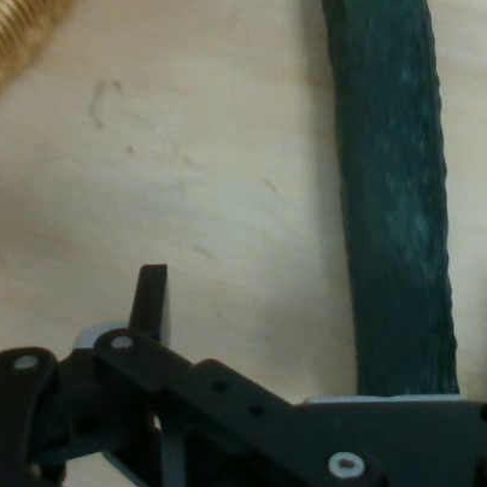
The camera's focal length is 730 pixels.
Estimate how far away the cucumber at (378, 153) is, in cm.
26.2
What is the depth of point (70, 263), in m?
0.290
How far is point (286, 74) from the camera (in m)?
0.302
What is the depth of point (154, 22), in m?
0.310
